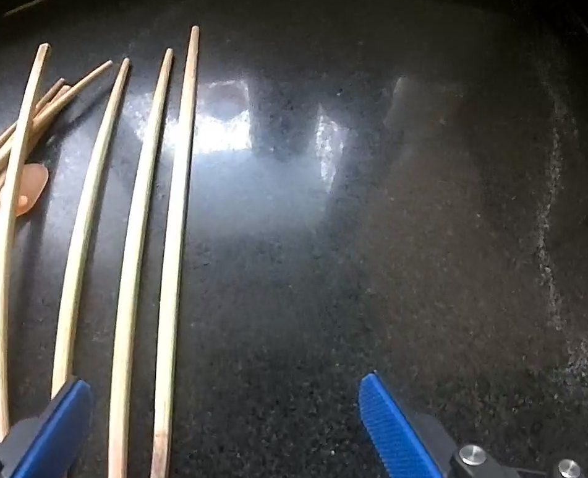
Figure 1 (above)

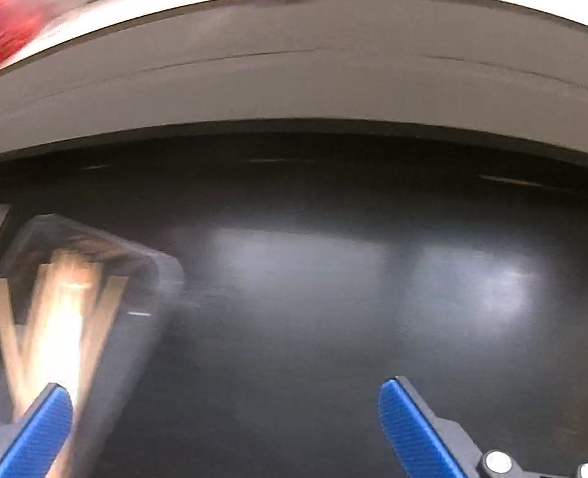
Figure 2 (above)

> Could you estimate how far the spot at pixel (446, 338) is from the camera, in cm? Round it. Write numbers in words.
Twenty-six centimetres.
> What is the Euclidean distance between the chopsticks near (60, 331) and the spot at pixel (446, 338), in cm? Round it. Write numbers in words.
Thirty-three centimetres.
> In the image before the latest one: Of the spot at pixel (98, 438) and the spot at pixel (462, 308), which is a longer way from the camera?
The spot at pixel (462, 308).
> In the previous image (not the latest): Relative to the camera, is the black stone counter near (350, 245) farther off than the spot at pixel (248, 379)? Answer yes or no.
Yes.
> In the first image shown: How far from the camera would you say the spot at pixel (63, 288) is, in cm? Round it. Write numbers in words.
Thirteen centimetres.
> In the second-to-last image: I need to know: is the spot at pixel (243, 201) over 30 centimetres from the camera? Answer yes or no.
No.
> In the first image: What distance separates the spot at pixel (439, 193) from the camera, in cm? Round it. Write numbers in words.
Seventeen centimetres.
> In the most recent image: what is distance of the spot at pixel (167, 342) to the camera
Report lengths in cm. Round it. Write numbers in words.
Twenty-nine centimetres.
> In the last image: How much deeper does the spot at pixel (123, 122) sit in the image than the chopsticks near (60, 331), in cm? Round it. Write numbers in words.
Eight centimetres.
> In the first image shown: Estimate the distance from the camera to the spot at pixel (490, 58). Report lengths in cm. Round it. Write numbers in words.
Twenty-one centimetres.
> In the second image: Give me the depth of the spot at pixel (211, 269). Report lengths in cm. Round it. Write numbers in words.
Thirty-two centimetres.
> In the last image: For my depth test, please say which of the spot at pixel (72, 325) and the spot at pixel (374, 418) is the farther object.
The spot at pixel (72, 325).
